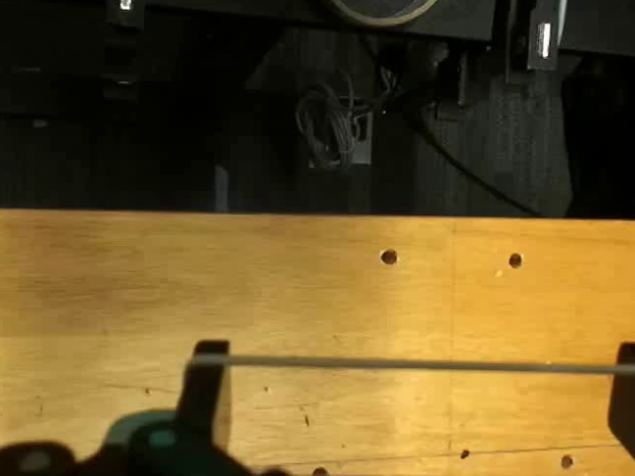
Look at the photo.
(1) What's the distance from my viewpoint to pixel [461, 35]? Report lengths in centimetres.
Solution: 46 centimetres
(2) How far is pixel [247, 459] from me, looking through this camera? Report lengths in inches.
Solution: 16 inches
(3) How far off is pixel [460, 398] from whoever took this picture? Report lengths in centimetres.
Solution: 43 centimetres
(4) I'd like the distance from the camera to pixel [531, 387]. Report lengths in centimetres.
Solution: 44 centimetres
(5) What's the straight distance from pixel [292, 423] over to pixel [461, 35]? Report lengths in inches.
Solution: 10 inches
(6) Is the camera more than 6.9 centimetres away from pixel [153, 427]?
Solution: yes
